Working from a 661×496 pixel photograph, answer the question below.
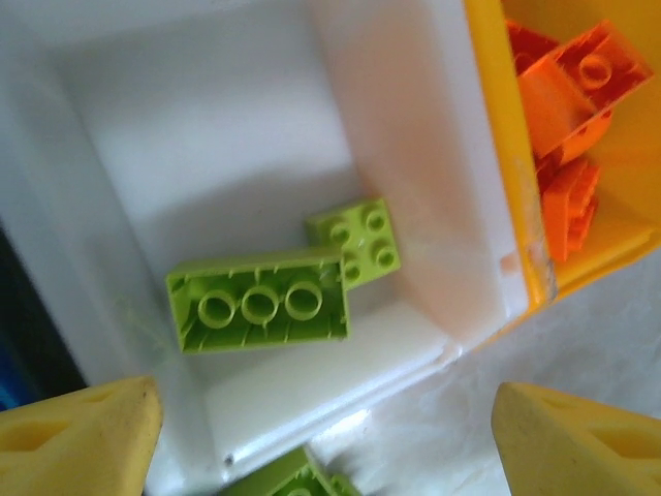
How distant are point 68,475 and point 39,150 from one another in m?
0.068

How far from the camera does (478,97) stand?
4.36 inches

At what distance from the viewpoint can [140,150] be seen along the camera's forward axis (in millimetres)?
156

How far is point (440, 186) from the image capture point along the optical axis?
5.15 inches

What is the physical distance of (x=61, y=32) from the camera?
14.1cm

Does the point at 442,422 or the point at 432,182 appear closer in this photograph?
the point at 432,182

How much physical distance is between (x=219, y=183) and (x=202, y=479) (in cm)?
10.7

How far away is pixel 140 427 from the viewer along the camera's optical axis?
8.6 cm

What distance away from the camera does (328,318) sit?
0.154m

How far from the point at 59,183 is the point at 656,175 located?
9.14 inches

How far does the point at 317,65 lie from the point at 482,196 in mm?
97

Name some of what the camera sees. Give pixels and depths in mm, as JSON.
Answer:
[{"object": "orange bin wall", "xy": [497, 125], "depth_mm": 114}, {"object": "white bin", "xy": [413, 125], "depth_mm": 132}]

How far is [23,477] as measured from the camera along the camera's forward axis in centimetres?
5.5

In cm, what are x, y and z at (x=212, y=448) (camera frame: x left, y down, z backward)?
(3.8, 6.8, -13.8)

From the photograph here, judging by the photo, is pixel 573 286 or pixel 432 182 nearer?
pixel 432 182

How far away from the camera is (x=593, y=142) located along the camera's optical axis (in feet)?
0.645

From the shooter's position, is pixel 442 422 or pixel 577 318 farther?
pixel 577 318

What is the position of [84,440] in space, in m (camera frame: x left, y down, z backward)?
(0.039, 0.031, -0.066)
